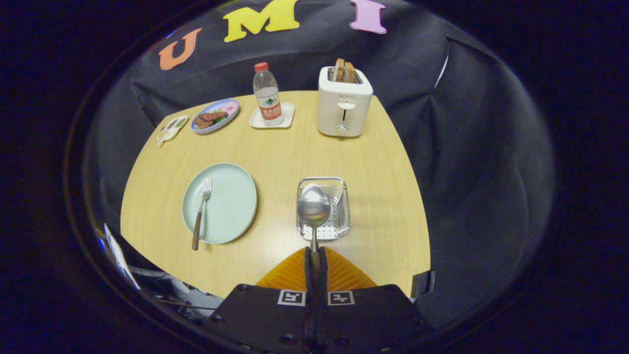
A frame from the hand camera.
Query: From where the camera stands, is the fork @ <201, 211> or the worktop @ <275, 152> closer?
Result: fork
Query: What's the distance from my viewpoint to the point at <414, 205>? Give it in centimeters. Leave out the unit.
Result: 33.4
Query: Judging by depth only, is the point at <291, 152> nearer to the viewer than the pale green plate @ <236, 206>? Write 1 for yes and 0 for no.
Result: 0
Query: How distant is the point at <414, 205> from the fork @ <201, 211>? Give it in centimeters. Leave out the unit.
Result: 50.3
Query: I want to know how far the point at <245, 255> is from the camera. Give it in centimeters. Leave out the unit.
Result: 26.1
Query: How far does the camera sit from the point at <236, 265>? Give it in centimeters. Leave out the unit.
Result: 24.6
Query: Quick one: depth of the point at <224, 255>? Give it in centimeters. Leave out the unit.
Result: 25.3
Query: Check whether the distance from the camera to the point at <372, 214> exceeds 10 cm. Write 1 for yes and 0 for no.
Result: 1
